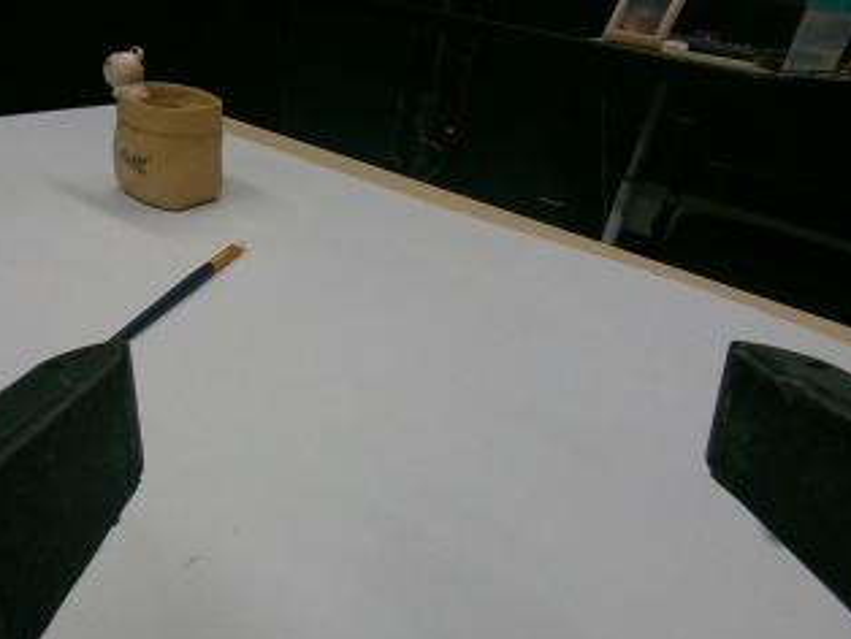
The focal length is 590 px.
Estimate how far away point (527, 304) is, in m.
0.388
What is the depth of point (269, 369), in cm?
29.6
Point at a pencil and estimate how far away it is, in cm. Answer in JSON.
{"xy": [231, 250], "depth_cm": 38.7}
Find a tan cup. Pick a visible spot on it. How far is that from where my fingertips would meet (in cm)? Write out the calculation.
Where the fingertips would meet: pixel (419, 358), depth ~ 11.2 cm
Tan cup: pixel (169, 128), depth ~ 40.9 cm
Ahead = object depth - fingertip depth = 40.9 - 11.2 = 29.7 cm
Right of the fingertips ~ -15.0 cm
Down from the fingertips ~ -14.3 cm
Distance = sqrt(ahead**2 + right**2 + down**2) = sqrt(29.7**2 + (-15.0)**2 + (-14.3)**2) = 36.2 cm
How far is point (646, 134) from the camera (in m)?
1.511
